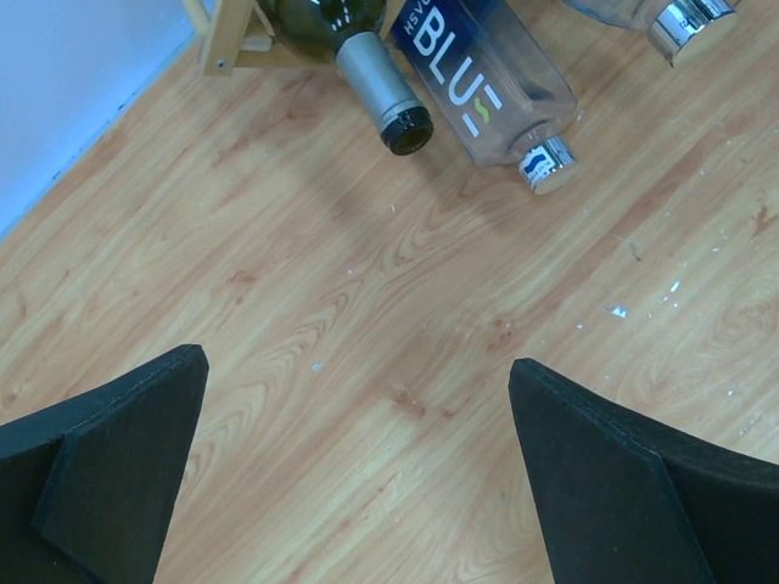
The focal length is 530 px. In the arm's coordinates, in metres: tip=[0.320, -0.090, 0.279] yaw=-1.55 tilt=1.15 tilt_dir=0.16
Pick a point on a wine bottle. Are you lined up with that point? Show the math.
Wine bottle: pixel (677, 23)
Spot straight below the gripper: (466, 409)
Error right in the image ≈ 0.129 m
Error up in the image ≈ 0.179 m
Image right, in the arm's axes = (cos(yaw), sin(yaw)) = (cos(-1.55), sin(-1.55)) = (0.021, -1.000)
Image up, in the arm's axes = (-sin(yaw), cos(yaw)) = (1.000, 0.021)
Move = error right * image right + error up * image up = 0.129 * (0.021, -1.000) + 0.179 * (1.000, 0.021) = (0.182, -0.125) m
Goal = tip + move = (0.320, -0.090) + (0.182, -0.125) = (0.502, -0.215) m
Length of the move = sqrt(0.182^2 + (-0.125)^2) = 0.221 m
Lined up (within 0.02 m)? 0.221 >= 0.02, so no
